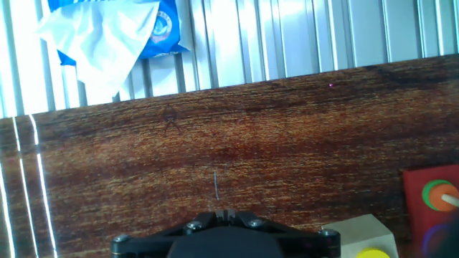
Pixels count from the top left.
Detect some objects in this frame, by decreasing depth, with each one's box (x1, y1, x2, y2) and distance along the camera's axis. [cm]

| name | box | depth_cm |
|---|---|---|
| red board | [403, 165, 459, 251] | 36.5 |
| white tissue | [37, 0, 159, 95] | 34.6 |
| blue wet wipes pack | [48, 0, 187, 66] | 33.9 |
| white box | [322, 214, 398, 258] | 33.7 |

